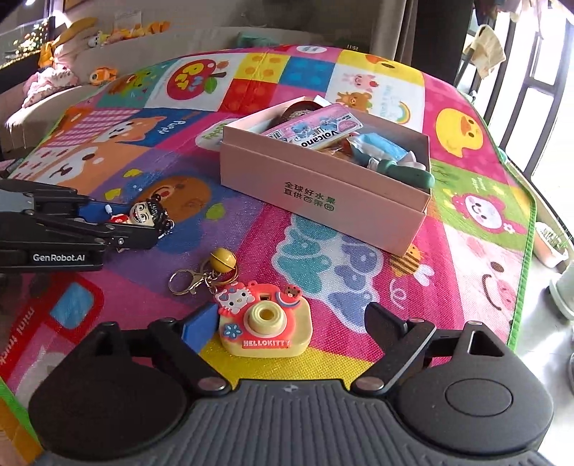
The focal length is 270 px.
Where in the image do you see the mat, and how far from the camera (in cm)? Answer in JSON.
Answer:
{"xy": [359, 272], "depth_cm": 21.3}

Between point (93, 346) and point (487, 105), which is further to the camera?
point (487, 105)

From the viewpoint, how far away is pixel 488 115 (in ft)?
8.282

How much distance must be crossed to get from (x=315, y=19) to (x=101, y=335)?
1454mm

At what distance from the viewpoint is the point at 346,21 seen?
963 millimetres

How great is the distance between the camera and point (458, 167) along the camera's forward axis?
40.8 centimetres

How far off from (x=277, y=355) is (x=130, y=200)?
21.9cm

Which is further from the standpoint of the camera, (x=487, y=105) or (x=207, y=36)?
(x=487, y=105)

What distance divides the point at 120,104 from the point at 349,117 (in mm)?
572

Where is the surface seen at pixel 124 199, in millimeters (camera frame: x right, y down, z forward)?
(-179, -46, 242)

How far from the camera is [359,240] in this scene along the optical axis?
0.241 m

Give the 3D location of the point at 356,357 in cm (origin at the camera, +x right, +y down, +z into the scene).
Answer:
(4.1, 7.5, 15.8)

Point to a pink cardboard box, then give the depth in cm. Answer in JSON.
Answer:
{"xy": [323, 201], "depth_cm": 23.1}

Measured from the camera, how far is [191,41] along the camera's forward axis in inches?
39.54

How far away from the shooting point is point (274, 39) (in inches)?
36.80

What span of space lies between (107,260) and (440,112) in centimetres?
60.0

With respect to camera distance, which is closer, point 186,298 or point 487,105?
point 186,298

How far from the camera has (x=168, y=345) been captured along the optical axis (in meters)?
0.072

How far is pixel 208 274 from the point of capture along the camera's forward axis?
0.190m
